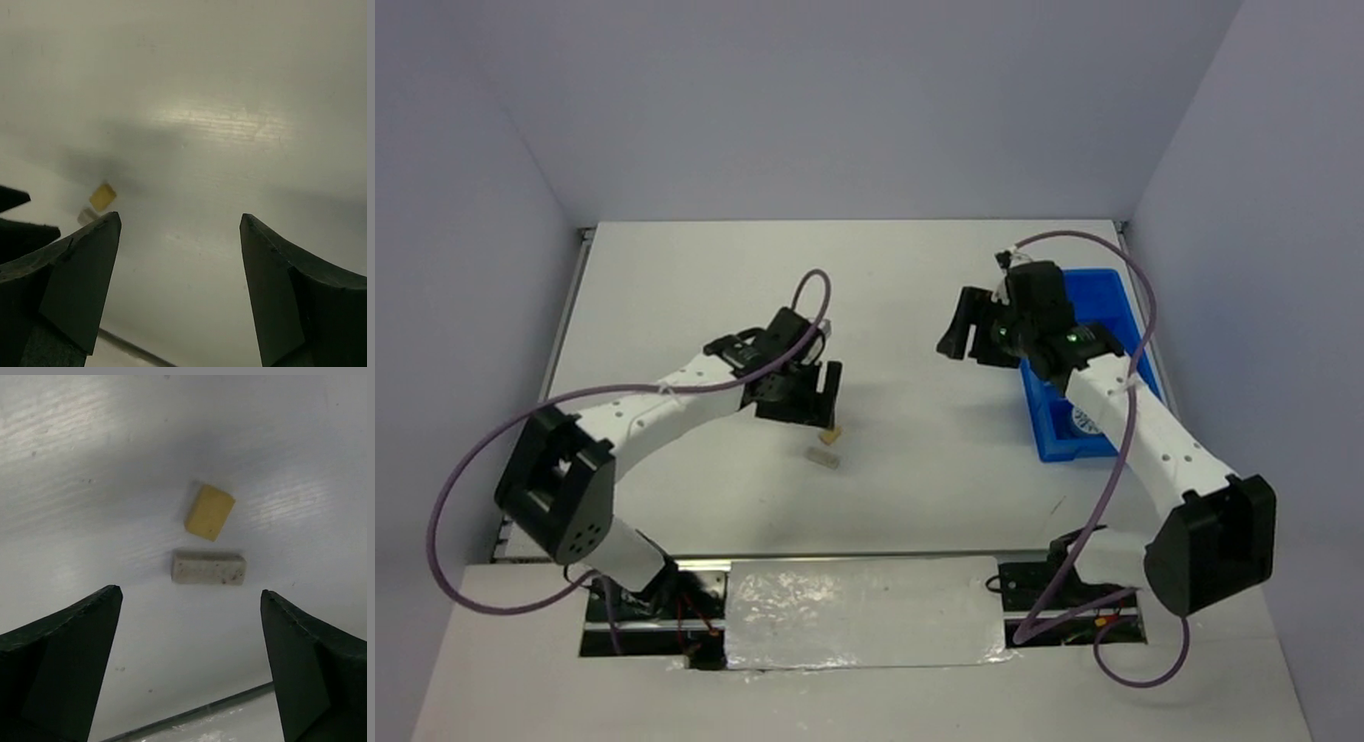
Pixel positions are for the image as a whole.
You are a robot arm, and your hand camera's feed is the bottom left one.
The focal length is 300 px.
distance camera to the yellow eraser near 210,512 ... 19.7 centimeters
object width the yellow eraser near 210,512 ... 2.5 centimeters
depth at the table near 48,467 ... 17.5 centimeters
